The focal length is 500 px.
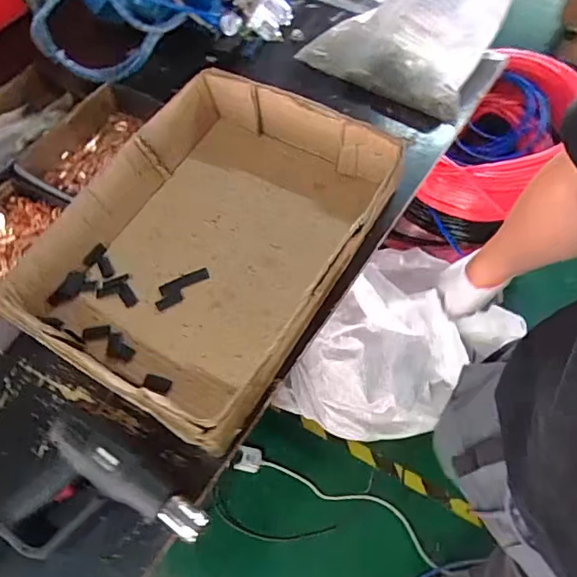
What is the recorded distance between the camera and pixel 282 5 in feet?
2.781

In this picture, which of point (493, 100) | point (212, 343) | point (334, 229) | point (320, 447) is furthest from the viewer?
point (320, 447)

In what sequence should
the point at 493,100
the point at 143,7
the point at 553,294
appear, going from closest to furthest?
the point at 143,7 → the point at 553,294 → the point at 493,100

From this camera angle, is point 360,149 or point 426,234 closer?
point 360,149

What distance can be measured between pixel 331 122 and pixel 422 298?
48.7 centimetres

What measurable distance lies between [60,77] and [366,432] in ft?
3.500

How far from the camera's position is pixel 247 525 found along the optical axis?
1321 millimetres

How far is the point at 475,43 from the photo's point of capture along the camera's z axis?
0.935m

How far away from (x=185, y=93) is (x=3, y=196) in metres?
0.342

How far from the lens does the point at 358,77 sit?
950mm

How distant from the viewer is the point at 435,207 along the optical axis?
1183 millimetres

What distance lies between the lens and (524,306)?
3.712 feet

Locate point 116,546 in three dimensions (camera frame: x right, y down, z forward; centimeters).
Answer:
(-21.3, 32.0, 61.8)

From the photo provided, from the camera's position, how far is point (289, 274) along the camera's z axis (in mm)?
783

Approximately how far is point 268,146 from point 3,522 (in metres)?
0.677

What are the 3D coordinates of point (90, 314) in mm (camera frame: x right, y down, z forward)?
(-298, 39, 756)

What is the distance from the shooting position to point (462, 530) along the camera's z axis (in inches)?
49.21

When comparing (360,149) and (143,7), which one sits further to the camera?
(143,7)

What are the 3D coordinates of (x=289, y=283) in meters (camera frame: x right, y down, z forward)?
(0.002, -0.008, 0.778)

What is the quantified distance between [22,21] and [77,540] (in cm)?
84.6

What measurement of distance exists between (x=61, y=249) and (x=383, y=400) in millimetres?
782

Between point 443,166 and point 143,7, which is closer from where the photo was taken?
point 143,7

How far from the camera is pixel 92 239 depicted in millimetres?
794
